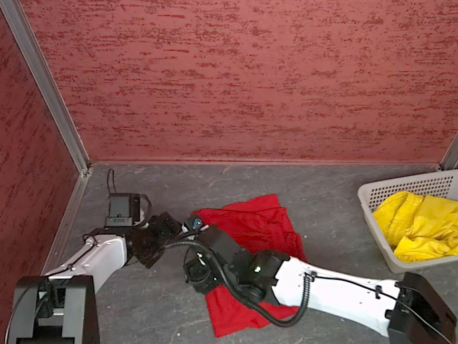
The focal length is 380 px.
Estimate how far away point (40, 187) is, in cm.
103.0
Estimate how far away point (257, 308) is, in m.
0.59
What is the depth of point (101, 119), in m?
1.15
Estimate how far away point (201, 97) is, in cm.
107.6
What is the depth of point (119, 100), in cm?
108.9
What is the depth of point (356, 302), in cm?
51.6
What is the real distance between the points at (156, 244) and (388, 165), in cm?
80.1
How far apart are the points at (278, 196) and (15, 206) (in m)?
0.69
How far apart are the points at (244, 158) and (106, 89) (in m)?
0.46
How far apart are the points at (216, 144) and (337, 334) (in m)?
0.67
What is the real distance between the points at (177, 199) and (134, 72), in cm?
37.5
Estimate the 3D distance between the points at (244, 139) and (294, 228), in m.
0.33
